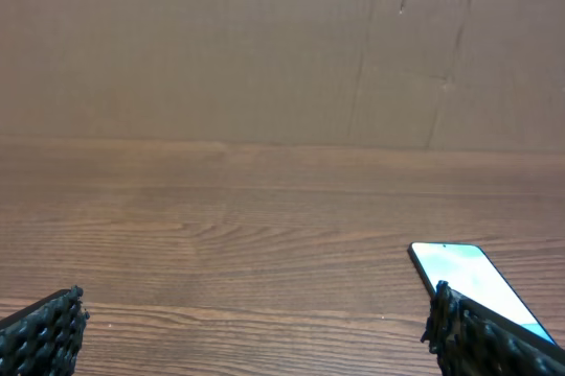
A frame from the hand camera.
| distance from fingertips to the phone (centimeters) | 32.6 |
